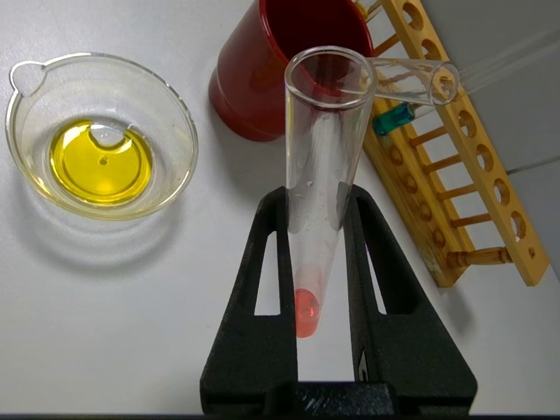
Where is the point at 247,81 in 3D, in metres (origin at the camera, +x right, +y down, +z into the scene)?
(-0.019, -0.076, 0.226)

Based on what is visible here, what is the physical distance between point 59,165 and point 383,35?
0.34 m

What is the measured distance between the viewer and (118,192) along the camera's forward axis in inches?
8.83

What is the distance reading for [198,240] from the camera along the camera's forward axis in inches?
9.60

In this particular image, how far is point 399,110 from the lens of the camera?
1.042ft

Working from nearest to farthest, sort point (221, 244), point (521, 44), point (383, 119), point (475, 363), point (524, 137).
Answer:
point (221, 244)
point (383, 119)
point (475, 363)
point (521, 44)
point (524, 137)

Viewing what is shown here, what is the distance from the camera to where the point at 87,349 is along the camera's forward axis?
0.647 feet

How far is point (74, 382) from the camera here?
19.1 centimetres

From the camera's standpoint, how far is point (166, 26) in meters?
0.27

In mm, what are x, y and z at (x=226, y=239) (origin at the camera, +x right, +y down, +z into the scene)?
(-36, 20, 254)

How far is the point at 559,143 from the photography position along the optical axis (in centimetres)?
42.4

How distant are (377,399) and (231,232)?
196mm

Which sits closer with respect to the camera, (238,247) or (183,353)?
(183,353)

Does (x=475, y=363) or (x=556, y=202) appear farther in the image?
(x=556, y=202)

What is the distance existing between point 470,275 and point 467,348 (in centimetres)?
7.4

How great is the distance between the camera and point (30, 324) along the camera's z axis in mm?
187

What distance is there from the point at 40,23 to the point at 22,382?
19.7 centimetres
